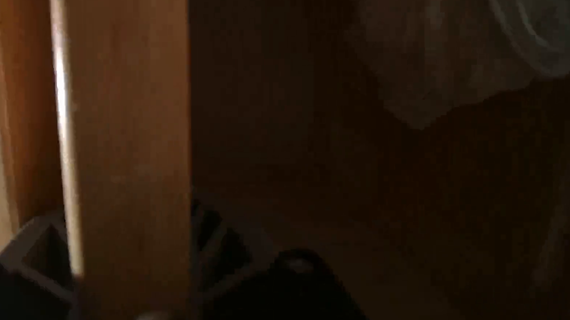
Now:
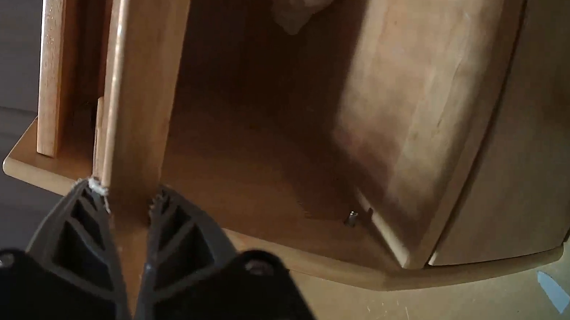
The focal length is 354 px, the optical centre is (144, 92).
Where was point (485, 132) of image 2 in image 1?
out of view
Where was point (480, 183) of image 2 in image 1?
out of view
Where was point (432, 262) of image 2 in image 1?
out of view
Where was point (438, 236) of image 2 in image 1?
out of view
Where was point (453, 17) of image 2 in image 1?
out of view
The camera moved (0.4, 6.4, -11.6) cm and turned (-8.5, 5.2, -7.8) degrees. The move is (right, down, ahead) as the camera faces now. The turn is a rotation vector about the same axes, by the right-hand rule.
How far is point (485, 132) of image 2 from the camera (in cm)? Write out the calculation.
In image 1: out of view, so can't triangulate
Estimated depth ≈ 13.4 cm
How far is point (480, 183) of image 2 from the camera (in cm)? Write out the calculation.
In image 1: out of view, so can't triangulate
Estimated depth ≈ 14.0 cm
